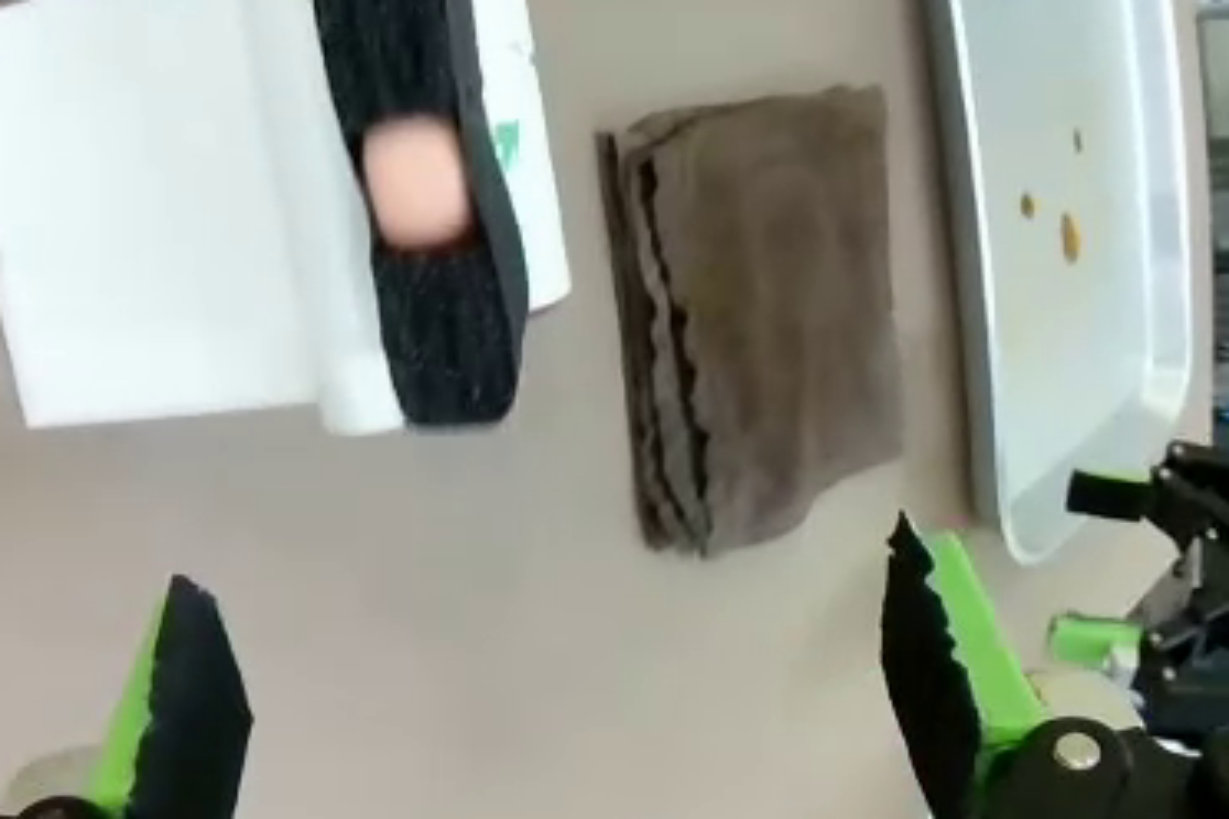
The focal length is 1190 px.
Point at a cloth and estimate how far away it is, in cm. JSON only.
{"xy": [741, 206], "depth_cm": 44.9}
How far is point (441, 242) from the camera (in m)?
0.18
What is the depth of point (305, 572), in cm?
34.0
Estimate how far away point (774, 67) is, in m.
0.48
